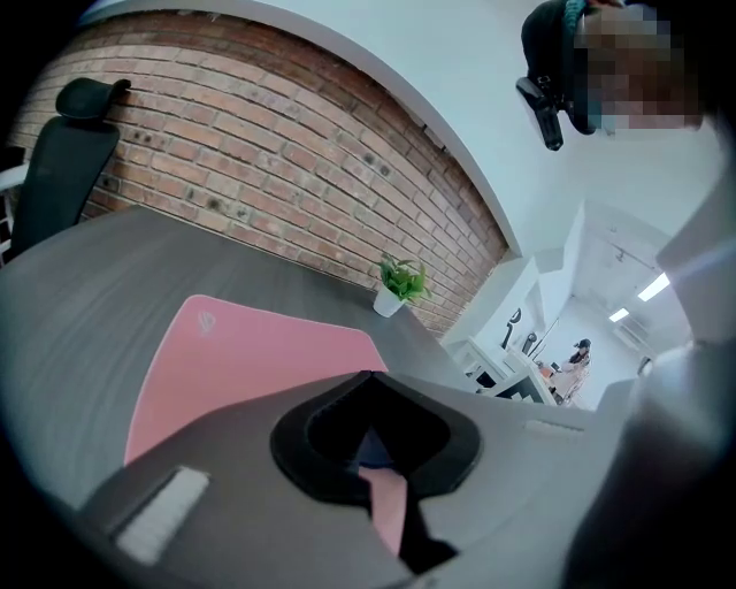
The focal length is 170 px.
Q: Which of the surface at (449, 265) and the surface at (396, 284) is at the greater distance from the camera? Answer in a sentence.
A: The surface at (449, 265) is further.
Q: Check whether the distance from the camera to the surface at (292, 252) is below 0.26 meters.
A: No.
Q: How far is the surface at (278, 336) from where the picture was taken? Round it. Answer in a sentence.
A: That's 0.28 meters.
Q: Give me the depth of the surface at (312, 265). Round it. Tell me briefly.
A: 0.63 meters or so.
Q: Would you say the surface at (254, 173) sits under 0.8 meters away from the camera?
A: Yes.
Q: How far away does the surface at (294, 314) sit from the point where this was shot? Round it. Tell me briefly.
A: 0.36 meters or so.
